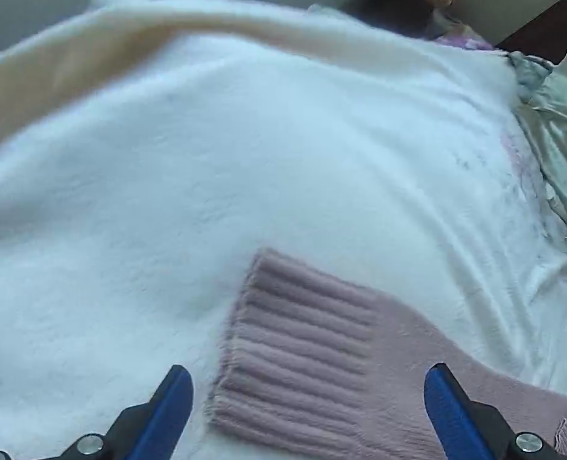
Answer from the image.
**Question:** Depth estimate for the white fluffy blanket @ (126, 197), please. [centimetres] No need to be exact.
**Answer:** Around 16cm

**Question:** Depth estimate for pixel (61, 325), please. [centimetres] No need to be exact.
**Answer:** Around 14cm

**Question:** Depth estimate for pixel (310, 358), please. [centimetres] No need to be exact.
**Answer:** Around 16cm

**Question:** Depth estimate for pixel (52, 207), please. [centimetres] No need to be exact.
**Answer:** Around 15cm

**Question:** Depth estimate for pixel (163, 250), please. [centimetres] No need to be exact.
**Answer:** Around 16cm

